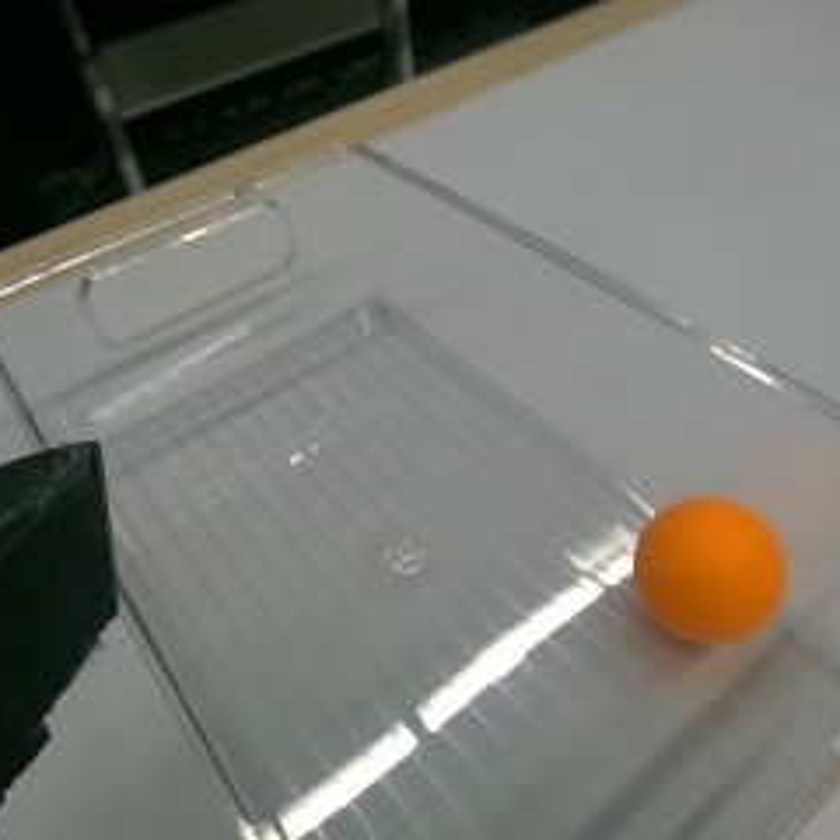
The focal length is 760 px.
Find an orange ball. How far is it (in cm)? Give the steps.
Pixel: (708, 554)
Endpoints: (635, 570), (785, 570)
Span in the image = 785 − 635 = 150 px
True span ≈ 3.9 cm
Distance from the camera = focal length × true span / span in the image = 760 × 3.9 / 150 = 19.8 cm
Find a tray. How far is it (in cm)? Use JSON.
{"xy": [404, 411], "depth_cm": 30.7}
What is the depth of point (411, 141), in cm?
47.0
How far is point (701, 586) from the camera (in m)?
0.20
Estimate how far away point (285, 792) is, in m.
0.21
